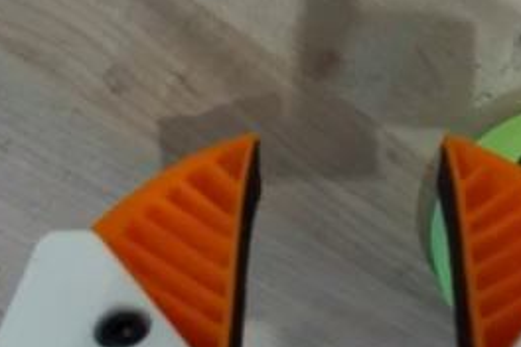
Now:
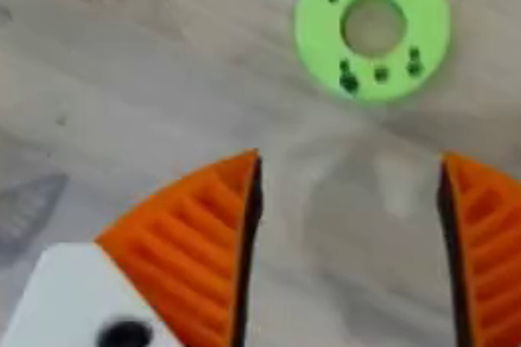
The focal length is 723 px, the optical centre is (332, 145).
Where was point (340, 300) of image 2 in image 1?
out of view
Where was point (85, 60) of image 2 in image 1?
[43, 185]
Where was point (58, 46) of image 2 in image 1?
out of view
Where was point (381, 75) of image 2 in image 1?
out of view
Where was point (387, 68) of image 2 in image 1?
out of view
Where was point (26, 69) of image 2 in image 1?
out of view
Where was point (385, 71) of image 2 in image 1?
out of view
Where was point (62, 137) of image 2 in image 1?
out of view
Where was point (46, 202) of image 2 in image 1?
out of view
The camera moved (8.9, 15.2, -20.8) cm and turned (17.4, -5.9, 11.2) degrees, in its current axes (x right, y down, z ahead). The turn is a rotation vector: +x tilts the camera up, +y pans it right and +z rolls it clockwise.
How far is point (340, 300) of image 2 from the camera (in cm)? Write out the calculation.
Match in image 1: out of view, so can't triangulate
Estimated depth ≈ 44.0 cm
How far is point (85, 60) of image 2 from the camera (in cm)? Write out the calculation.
Match in image 1: (43, 185)
Lens distortion: small
Corrected for the turn = (43, 185) rotated by (-17.4, 5.9, -11.2) degrees = (144, 462)
Parallax in y = 462 - 60 = 402 px
Pixels from centre = 462 - 145 = 317 px
Depth = (focal length * move down - pixels from centre * move ahead) / parallax = (723 * 15.2 - 317 * (-20.8)) / 402 = (10989.6 - (-6593.6)) / 402 = 17583.2 / 402 = 43.7 cm
